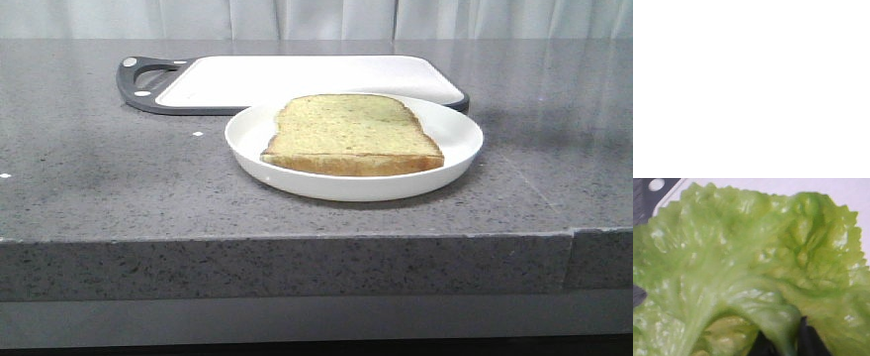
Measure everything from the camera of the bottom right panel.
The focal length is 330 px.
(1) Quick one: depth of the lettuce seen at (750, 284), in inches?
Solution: Close to 4.6 in.
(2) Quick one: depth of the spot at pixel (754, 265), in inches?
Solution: Close to 5.0 in.
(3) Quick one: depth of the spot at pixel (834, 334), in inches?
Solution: Close to 5.0 in.
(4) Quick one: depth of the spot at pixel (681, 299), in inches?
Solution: Close to 5.3 in.
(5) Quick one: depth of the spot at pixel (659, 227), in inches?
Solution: Close to 5.9 in.
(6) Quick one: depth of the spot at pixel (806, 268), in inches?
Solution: Close to 5.4 in.
